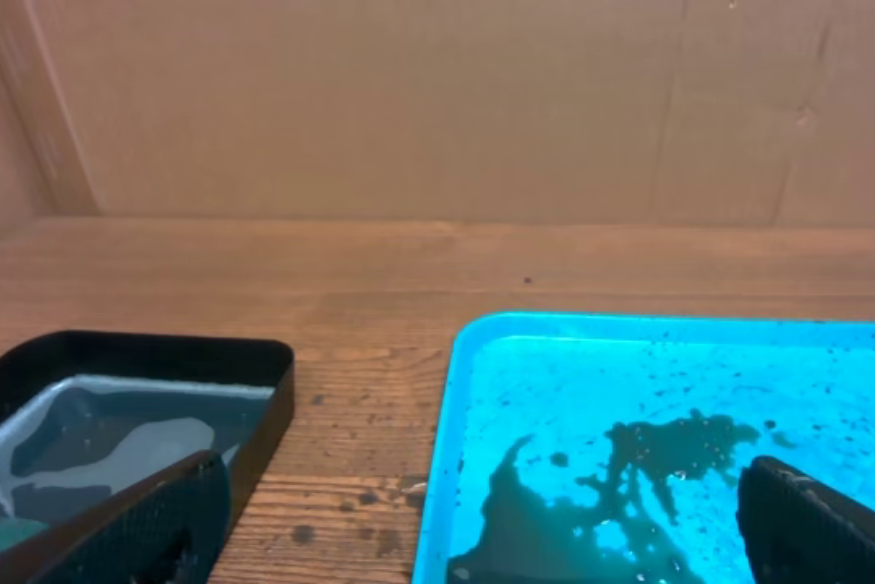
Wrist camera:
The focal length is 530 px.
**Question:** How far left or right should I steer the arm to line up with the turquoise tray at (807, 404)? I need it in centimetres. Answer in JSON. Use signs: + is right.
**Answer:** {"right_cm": 21.4}

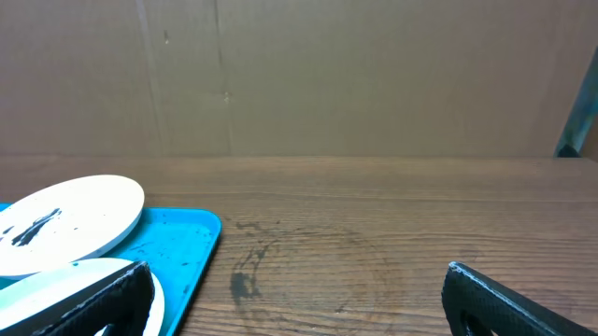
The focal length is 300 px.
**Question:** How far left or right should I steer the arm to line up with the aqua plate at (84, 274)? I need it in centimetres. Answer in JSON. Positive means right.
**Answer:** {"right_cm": -22.4}

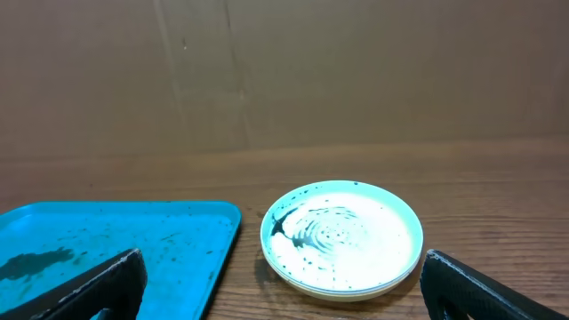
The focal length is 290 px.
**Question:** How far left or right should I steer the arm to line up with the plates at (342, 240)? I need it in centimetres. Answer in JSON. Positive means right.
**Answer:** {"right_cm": 7.0}

